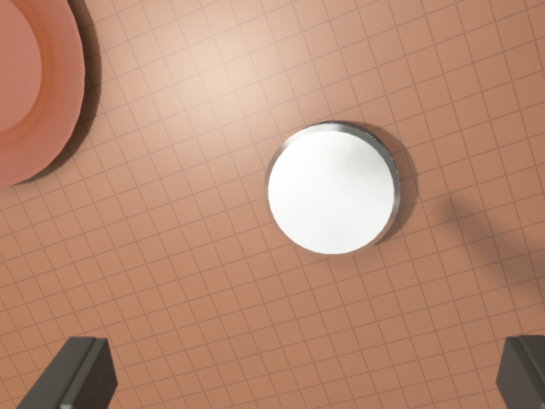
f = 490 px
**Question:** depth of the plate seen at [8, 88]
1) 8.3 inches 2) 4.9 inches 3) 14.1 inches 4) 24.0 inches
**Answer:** 3)

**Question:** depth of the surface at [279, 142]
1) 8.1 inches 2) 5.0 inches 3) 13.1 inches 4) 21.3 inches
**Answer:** 3)

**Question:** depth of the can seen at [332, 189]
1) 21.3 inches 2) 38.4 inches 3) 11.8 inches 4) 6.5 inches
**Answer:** 3)

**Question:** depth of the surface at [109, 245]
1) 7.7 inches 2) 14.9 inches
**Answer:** 2)

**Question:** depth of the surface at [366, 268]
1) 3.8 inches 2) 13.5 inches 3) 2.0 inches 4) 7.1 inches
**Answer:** 2)

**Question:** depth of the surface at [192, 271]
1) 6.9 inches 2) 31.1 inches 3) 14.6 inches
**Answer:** 3)

